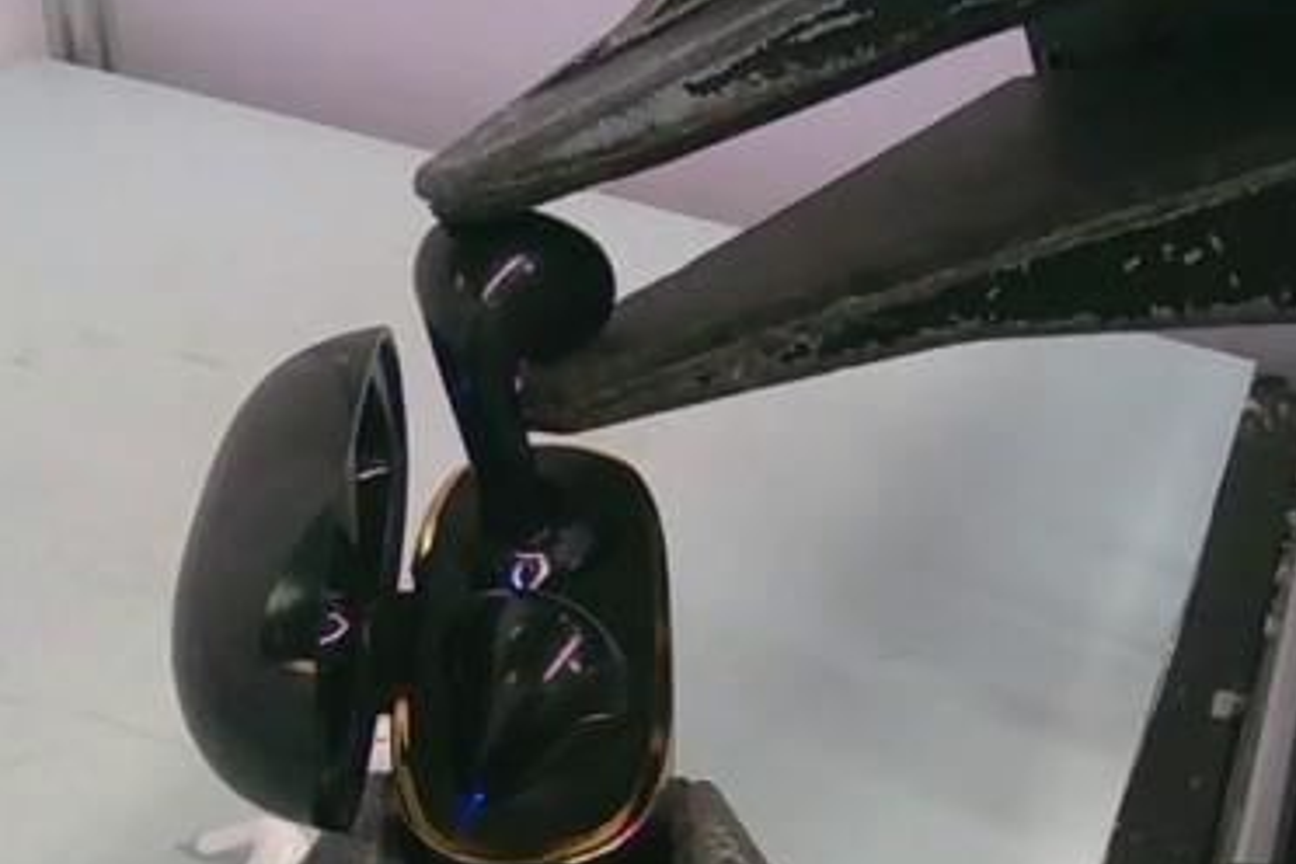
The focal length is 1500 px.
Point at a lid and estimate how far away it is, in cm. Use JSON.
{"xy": [297, 520], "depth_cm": 11.5}
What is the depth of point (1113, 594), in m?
0.521
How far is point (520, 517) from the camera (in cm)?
13.6
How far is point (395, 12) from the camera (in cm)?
81.0
